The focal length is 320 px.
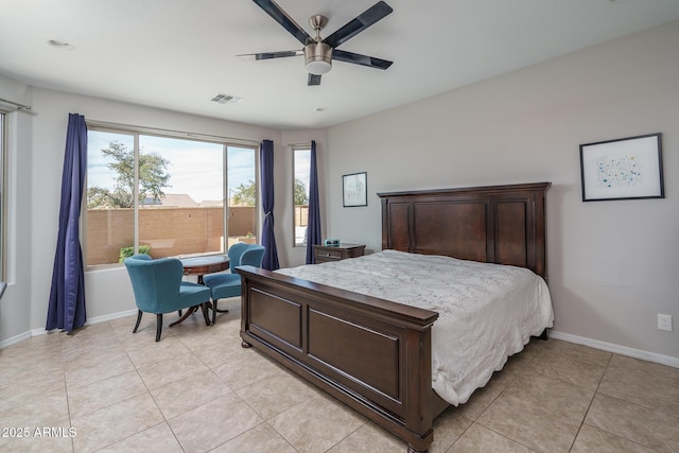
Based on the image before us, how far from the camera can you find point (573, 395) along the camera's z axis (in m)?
2.21

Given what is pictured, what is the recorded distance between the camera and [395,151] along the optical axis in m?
4.59

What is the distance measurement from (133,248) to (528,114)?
5.10m

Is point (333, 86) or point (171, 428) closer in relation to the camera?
point (171, 428)

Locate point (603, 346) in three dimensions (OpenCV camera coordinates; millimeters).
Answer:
(2419, 1100, 2918)

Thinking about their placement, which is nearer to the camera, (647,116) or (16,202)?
(647,116)

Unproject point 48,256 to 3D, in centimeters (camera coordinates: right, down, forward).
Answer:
(-332, 34, 362)

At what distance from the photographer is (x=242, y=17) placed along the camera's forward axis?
238 cm

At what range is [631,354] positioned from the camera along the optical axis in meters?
2.77

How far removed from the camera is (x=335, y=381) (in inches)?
85.1

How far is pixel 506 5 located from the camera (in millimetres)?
2295

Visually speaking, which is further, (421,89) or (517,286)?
(421,89)

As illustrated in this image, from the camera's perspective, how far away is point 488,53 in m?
2.98

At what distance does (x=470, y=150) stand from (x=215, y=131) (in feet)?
12.1

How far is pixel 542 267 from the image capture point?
313cm

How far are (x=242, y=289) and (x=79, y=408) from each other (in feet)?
4.63

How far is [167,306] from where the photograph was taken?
10.6 feet

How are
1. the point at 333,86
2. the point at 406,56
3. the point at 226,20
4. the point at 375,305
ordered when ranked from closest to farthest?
the point at 375,305
the point at 226,20
the point at 406,56
the point at 333,86

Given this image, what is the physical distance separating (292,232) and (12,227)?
11.5 feet

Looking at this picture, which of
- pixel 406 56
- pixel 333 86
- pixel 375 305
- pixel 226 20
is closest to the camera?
pixel 375 305

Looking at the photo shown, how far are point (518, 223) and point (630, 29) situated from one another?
5.97 feet

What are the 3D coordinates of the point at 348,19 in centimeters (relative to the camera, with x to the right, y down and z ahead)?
(7, -158, 242)

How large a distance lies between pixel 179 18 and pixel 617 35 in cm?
361
